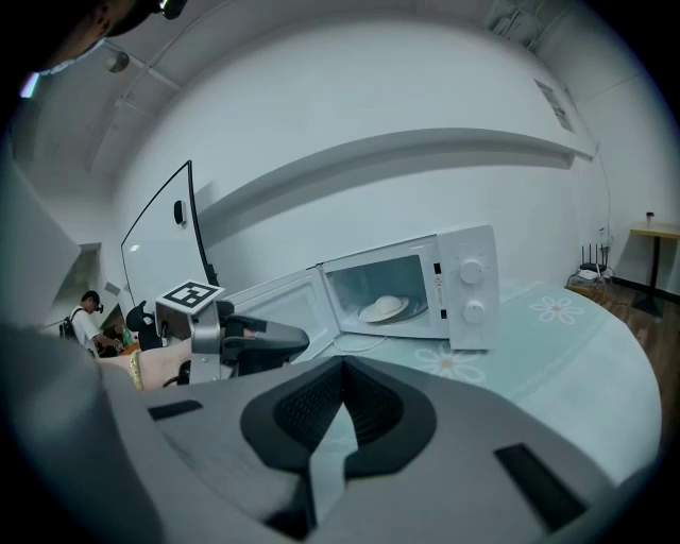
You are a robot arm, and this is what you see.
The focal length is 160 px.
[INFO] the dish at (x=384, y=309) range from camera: 47 centimeters.
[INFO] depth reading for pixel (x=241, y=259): 91 centimeters.
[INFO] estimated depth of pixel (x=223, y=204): 77 centimeters.
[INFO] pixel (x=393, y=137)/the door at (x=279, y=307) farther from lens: Pixel (x=393, y=137).
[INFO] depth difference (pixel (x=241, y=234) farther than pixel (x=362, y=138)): 28 centimeters.
